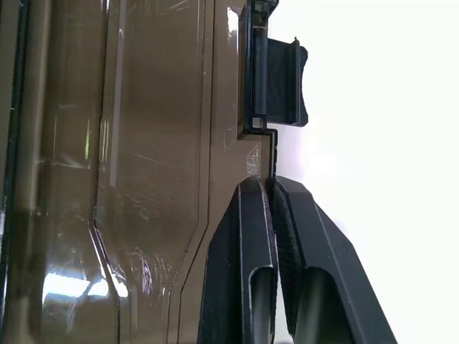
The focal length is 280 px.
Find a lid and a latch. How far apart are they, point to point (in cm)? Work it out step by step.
Lid: at (137, 165), depth ≈ 10.9 cm
Latch: at (281, 80), depth ≈ 10.5 cm
Gap across the image ≈ 6.3 cm
Depth gap = 10.9 - 10.5 = 0.4 cm
Distance = √(gap across the image² + depth gap²) = √(6.3² + 0.4²) = 6.3 cm
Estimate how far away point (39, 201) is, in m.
0.097
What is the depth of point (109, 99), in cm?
10.7
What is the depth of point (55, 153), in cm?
10.0
